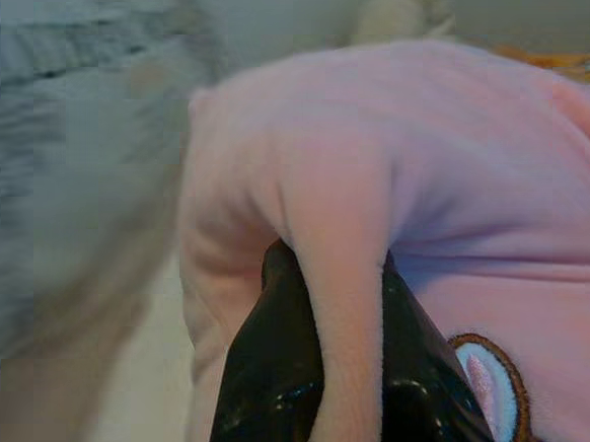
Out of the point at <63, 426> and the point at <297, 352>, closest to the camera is the point at <297, 352>.
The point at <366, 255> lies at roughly 65 millimetres from the camera.
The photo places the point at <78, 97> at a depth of 441 millimetres.
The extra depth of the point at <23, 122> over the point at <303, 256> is 294 millimetres.
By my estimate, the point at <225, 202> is 96 millimetres from the camera.
